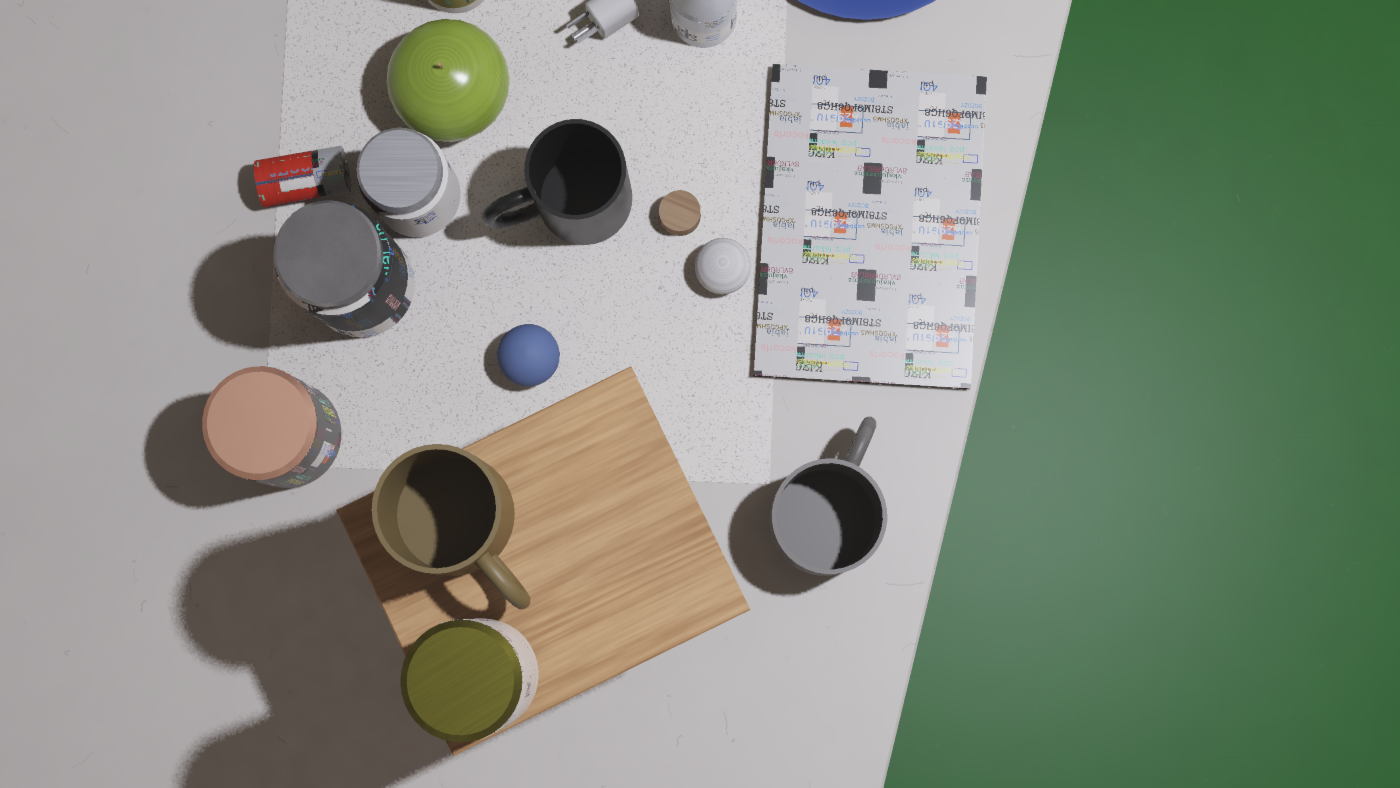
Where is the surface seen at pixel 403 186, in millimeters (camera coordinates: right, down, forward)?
(-194, -136, 1537)

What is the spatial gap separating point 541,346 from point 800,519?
0.700 ft

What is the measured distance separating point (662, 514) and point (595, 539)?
0.139 ft

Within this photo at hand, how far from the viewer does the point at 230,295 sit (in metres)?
1.634

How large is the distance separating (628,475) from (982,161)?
1.285 feet

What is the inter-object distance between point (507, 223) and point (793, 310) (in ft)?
0.672

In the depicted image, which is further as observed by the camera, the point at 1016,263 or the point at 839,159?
the point at 1016,263

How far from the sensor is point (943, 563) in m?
2.395

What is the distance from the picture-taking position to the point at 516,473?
4.589ft

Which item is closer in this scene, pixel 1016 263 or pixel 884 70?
pixel 884 70

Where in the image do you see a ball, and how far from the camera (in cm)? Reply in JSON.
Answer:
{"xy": [528, 355], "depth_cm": 158.5}

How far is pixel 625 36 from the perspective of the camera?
1.648 metres

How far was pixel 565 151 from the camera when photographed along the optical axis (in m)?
1.615

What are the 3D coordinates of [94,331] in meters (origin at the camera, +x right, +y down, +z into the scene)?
(-0.421, -0.043, 1.633)

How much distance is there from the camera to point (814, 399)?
1.624 m

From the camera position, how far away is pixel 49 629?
1614mm

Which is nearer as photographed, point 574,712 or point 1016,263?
point 574,712

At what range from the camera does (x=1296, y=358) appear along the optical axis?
2.411m
